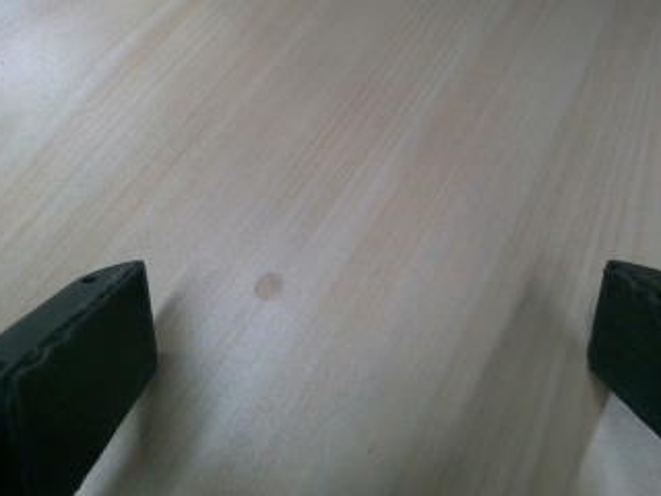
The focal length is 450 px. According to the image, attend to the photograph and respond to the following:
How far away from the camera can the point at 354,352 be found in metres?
0.10

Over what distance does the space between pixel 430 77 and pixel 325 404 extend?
3.65 inches

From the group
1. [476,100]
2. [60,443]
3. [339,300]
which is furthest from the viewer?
[476,100]

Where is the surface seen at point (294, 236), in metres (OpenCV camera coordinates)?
(-0.009, -0.003, 0.107)

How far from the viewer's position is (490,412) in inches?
3.60

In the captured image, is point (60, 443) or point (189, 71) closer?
point (60, 443)

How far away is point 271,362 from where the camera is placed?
95 millimetres

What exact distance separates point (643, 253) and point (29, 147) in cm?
15.6

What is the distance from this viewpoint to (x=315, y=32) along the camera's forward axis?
0.441 feet

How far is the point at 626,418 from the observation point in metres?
0.09

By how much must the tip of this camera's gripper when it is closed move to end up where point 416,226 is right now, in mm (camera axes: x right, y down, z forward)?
(12, -13, -5)

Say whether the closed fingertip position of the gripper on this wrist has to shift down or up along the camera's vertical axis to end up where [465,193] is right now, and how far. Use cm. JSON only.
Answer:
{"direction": "up", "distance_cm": 2.1}

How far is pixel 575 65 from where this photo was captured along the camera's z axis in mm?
130

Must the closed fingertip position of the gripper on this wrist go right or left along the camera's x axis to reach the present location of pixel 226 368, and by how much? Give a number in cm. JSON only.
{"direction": "left", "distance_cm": 3.1}

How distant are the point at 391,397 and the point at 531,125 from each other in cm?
8.2

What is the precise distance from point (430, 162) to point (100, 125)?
88mm

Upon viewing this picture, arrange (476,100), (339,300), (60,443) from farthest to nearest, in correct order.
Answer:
(476,100), (339,300), (60,443)

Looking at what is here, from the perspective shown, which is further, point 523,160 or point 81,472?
point 523,160

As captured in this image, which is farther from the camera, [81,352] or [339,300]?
[339,300]

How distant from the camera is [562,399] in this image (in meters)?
0.09

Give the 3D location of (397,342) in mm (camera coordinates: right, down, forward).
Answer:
(14, 20, 97)

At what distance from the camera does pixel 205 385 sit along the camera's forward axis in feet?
0.30

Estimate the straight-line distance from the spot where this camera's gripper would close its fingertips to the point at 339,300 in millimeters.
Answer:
15

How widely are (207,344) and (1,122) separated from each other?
3.38 inches

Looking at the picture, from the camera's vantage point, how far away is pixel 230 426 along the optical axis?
90 millimetres

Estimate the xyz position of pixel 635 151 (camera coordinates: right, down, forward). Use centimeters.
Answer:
(8.0, -2.5, 11.8)

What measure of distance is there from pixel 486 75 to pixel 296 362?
96 millimetres
